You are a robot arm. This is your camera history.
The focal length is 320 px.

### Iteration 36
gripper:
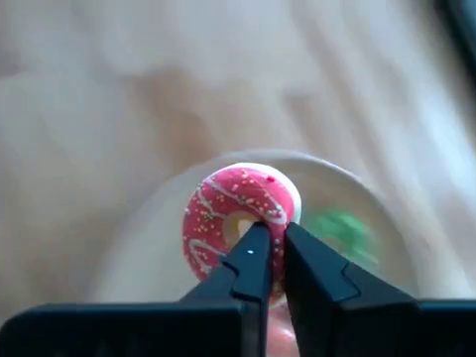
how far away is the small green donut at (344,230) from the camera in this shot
~19.8cm
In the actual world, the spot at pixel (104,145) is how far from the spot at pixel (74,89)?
~3.6cm
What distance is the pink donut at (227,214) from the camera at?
~10.4cm
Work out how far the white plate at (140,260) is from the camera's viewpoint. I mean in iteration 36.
~18.1cm
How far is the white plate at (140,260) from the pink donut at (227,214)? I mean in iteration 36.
~9.8cm

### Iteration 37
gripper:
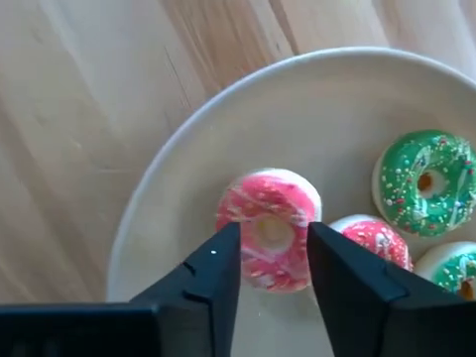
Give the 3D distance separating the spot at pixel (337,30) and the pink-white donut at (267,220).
~9.9cm
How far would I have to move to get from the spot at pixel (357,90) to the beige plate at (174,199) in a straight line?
~8.9cm
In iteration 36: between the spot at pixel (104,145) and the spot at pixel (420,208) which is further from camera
the spot at pixel (420,208)
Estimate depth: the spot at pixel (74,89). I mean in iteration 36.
~18.6cm
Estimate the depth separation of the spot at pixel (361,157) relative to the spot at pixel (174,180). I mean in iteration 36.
~4.0cm
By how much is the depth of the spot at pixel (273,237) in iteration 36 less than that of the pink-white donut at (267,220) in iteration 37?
2.9cm
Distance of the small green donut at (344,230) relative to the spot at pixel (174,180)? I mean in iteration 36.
~10.9cm
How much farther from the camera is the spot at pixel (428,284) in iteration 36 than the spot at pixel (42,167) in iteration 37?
8.7cm
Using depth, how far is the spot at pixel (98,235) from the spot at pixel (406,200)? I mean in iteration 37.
~13.7cm
